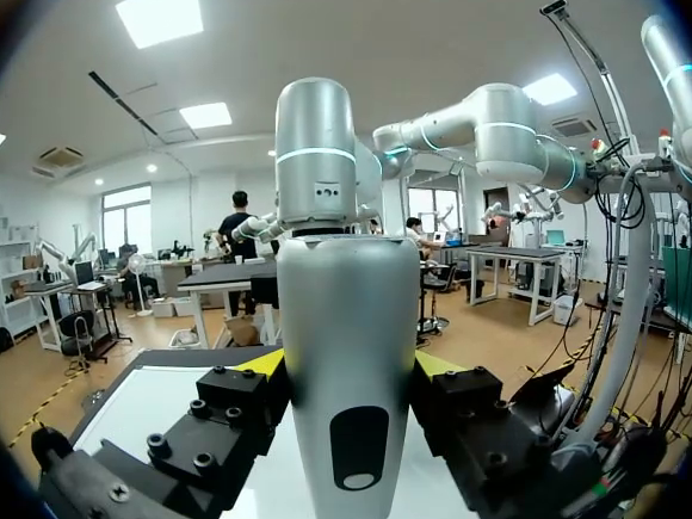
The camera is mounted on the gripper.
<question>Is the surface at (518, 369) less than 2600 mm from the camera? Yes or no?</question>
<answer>yes</answer>
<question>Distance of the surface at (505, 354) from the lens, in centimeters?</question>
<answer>168.7 cm</answer>
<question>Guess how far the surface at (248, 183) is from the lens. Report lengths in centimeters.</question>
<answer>476.3 cm</answer>
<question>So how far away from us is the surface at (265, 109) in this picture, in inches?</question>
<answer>103.5 in</answer>
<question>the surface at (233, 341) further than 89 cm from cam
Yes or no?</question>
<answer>yes</answer>
